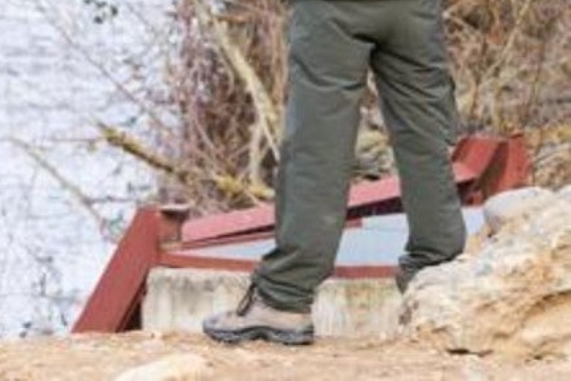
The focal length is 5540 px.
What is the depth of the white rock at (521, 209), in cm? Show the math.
Edge pixels: (483, 229), (553, 192)
True size ~ 21.0 cm
Size in the image = sqrt((553 - 483)**2 + (229 - 192)**2) = 79 px
Distance from the camera = focal length * true size / size in the image = 5540 * 21.0 / 79 = 1472.7 cm
